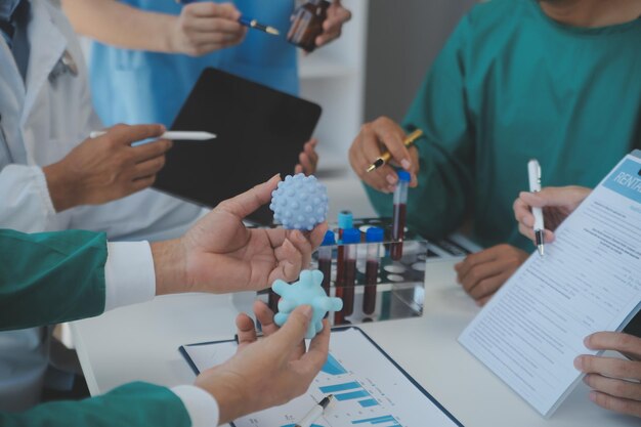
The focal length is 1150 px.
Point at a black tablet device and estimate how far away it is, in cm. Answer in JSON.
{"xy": [238, 142], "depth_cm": 158.2}
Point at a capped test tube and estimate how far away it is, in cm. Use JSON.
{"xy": [349, 269], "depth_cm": 135.9}
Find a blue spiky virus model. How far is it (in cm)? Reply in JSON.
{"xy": [305, 297], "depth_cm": 112.7}
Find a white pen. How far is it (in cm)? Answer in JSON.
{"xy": [171, 135], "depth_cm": 152.7}
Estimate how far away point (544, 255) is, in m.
1.308
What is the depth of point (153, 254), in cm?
126.2
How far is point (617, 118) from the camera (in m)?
1.542
